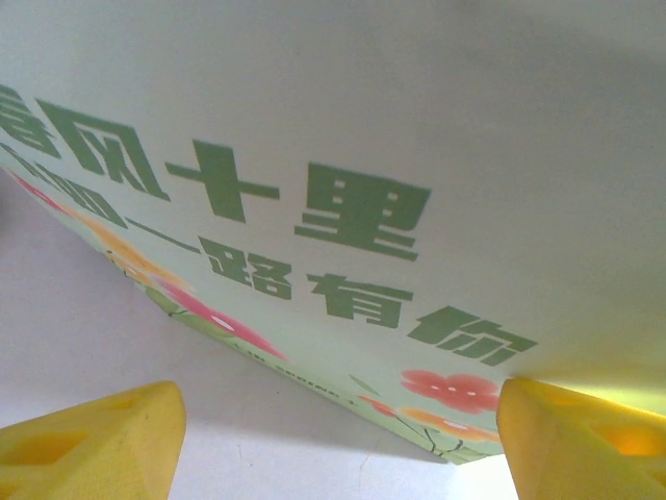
1. Hey, which is nearer the camera, the spot at 175,455 or the spot at 7,309?
The spot at 175,455.
2. Depth of the spot at 179,472 from the viewer? Answer in millimetres. No need to be exact. Write numbers in words.
Two hundred thirty millimetres.
3. Distance between the spot at 111,401 and the spot at 179,472 please
Answer in millimetres. No need to be exact. Write numbers in words.
One hundred eighty-two millimetres.
4. Give the depth of the spot at 111,401 relative to the camera. Answer in millimetres. No need to be exact. Write numbers in words.
Eighty-one millimetres.
5. does the spot at 616,394 exceed 60 millimetres in distance from the camera
Yes or no?
Yes.
